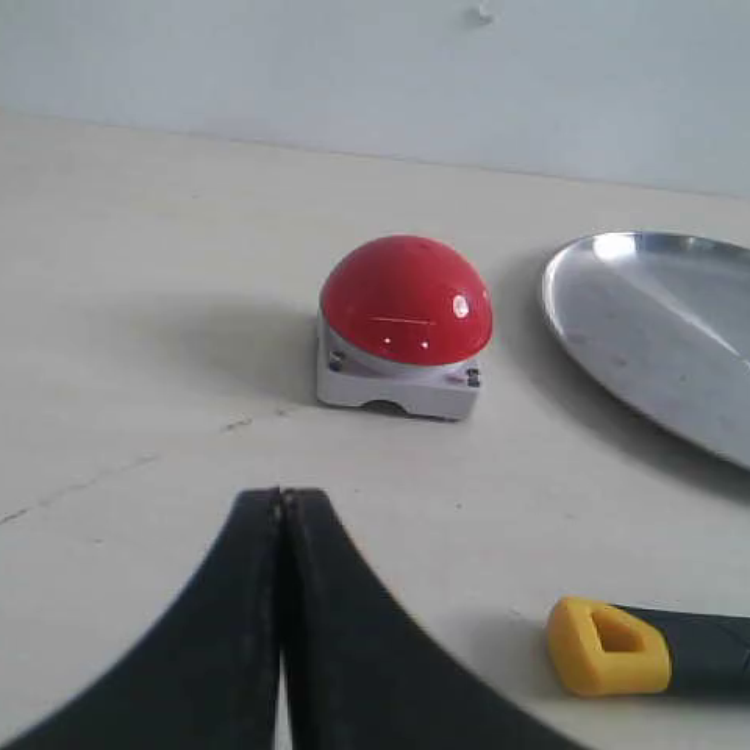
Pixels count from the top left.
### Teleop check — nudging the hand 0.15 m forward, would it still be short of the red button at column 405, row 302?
Yep

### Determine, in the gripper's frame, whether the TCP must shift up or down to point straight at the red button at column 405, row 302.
Down

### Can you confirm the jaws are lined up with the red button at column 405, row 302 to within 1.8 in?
Nope

